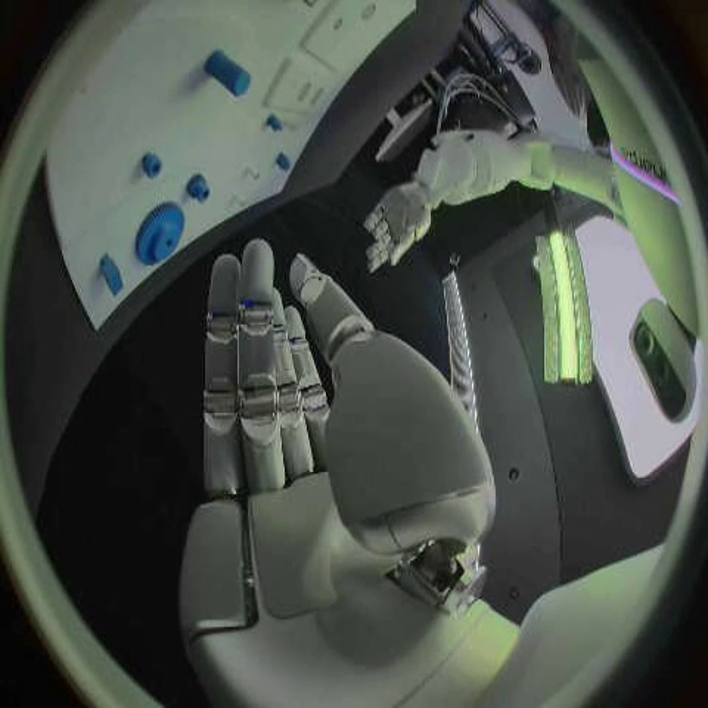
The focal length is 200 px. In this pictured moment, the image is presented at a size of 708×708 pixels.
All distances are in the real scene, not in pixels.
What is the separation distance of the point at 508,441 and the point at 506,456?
0.302ft

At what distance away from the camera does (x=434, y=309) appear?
6.324 ft

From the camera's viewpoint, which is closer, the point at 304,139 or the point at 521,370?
the point at 304,139

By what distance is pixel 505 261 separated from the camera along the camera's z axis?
191.1 cm

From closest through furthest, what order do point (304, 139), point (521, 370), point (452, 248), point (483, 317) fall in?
point (304, 139)
point (521, 370)
point (483, 317)
point (452, 248)

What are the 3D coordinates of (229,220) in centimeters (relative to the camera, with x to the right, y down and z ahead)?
(-20.1, -18.0, 27.4)

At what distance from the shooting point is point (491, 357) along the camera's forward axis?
1.568 m

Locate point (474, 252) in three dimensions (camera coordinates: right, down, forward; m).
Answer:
(1.876, -1.191, 2.475)

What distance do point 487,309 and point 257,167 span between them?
234.1 cm

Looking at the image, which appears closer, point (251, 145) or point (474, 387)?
point (251, 145)

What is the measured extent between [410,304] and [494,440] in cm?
109.3

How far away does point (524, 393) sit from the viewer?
46.84 inches

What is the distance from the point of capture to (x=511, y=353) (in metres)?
1.423

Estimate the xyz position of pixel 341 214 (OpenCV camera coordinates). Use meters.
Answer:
(-0.046, -0.781, 1.279)

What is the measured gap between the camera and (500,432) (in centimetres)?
121.2

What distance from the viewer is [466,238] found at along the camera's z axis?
2.407 metres

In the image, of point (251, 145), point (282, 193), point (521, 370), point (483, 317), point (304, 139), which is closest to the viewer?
point (251, 145)

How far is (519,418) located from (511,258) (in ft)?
5.402

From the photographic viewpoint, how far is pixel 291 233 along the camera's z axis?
892 millimetres

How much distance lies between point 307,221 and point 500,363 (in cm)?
178.0

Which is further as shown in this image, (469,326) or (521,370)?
(469,326)

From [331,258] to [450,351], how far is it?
143.6 centimetres

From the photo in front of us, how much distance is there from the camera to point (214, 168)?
0.521 feet
